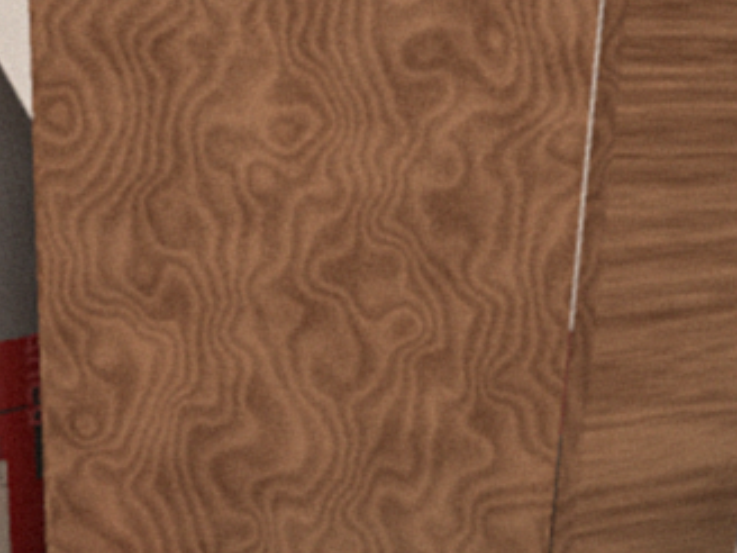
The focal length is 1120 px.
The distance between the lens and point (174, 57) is 45 cm.
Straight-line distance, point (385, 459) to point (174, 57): 19 cm.
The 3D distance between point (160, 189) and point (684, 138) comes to 21 cm.
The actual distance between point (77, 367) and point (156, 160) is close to 10 cm.
